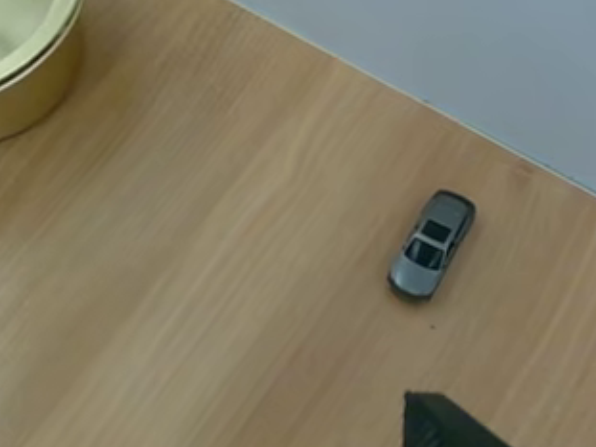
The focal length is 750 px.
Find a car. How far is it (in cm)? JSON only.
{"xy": [430, 242], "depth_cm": 39.8}
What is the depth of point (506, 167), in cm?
43.8
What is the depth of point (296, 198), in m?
0.433
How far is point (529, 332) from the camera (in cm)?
39.6
